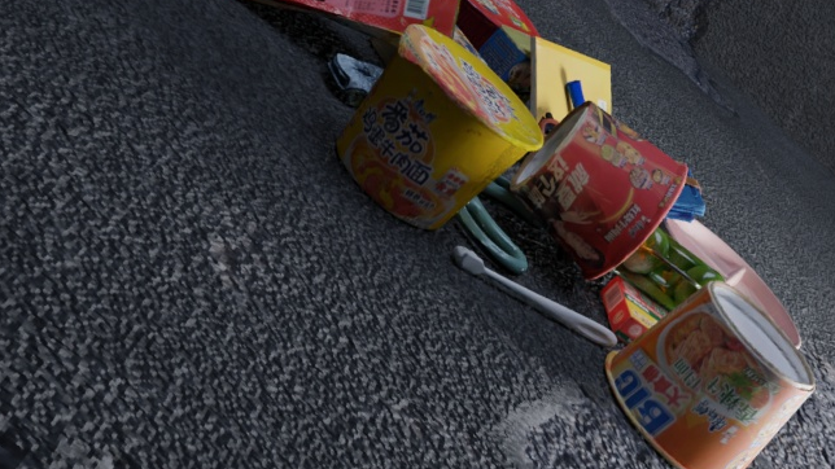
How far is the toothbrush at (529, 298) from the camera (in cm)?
96.4
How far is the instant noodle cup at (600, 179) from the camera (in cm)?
106.0
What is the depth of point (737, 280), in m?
1.416
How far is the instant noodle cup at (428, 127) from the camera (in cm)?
92.8
